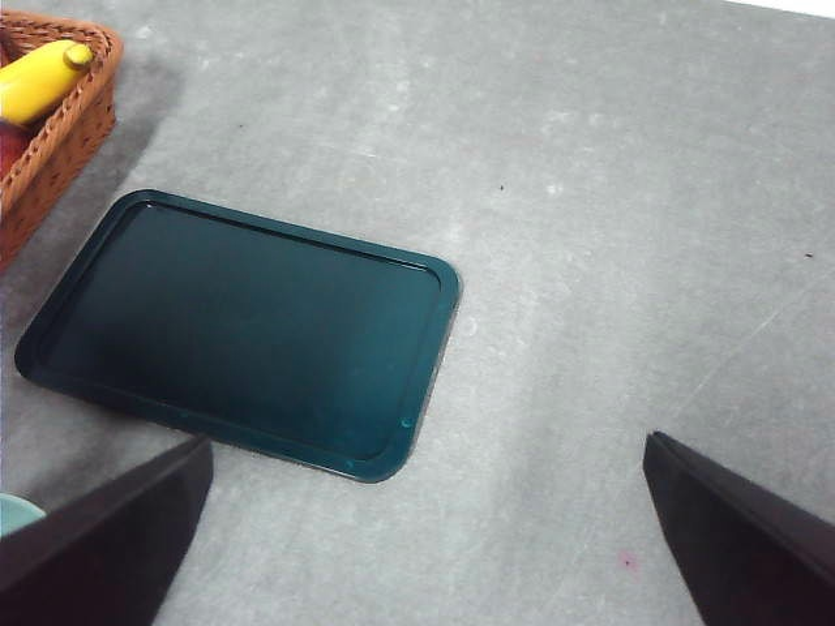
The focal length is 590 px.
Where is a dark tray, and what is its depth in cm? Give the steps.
Position in the image: (249, 327)
Edge pixels: (64, 275), (434, 380)
Size in the image = √((434 - 64)² + (380 - 275)²) = 385 px
Actual size ≈ 27.3 cm
Distance = focal length · actual size / size in the image = 590 · 27.3 / 385 = 41.8 cm
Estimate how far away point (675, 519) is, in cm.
10.8
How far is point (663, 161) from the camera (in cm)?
47.6
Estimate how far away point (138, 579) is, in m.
0.098
